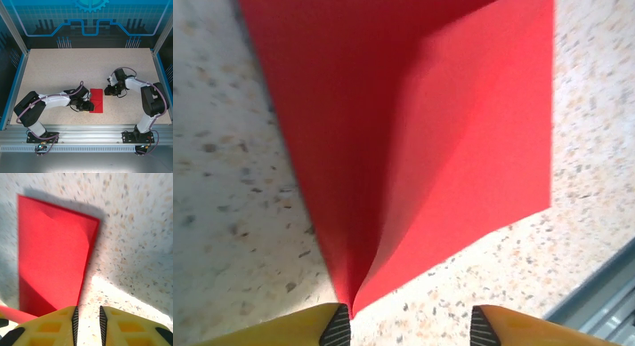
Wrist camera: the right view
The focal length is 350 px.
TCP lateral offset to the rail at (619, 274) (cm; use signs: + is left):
-15
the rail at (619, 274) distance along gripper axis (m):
0.13
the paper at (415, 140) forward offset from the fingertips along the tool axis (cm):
3
